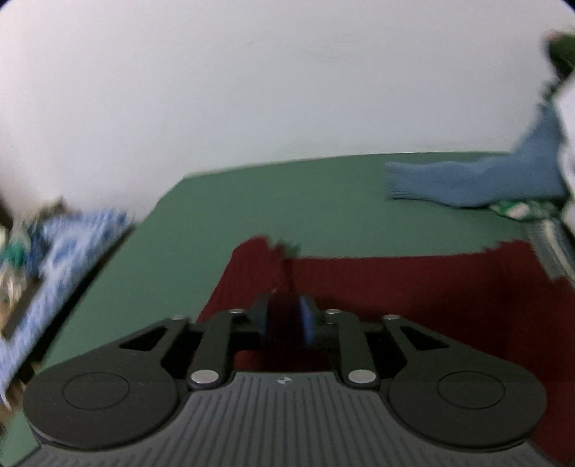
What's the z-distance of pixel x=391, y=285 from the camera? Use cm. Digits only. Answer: 17.4
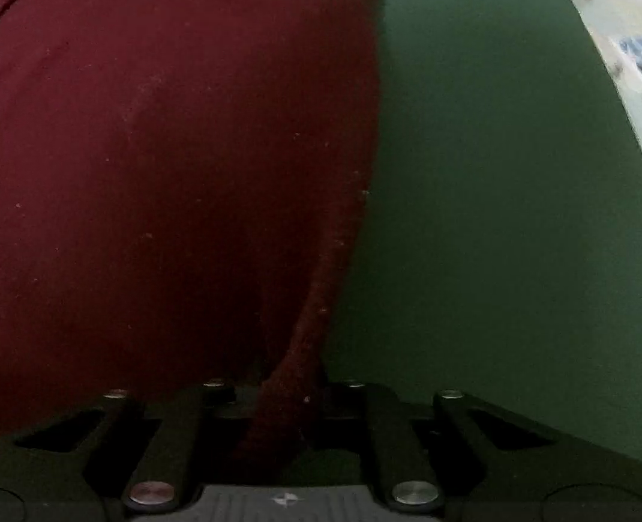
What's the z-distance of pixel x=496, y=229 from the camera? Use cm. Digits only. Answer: 21.5
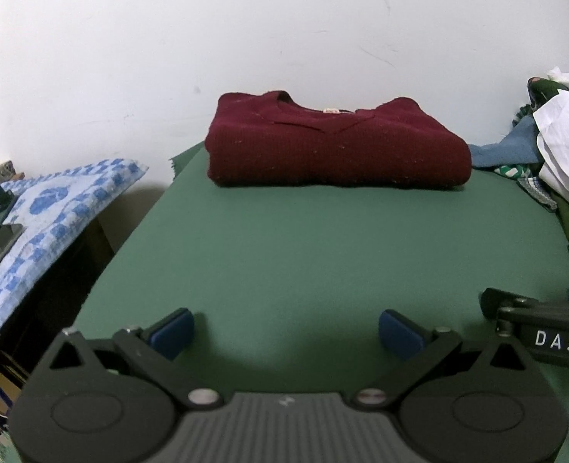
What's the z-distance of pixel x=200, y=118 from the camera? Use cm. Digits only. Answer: 45.9
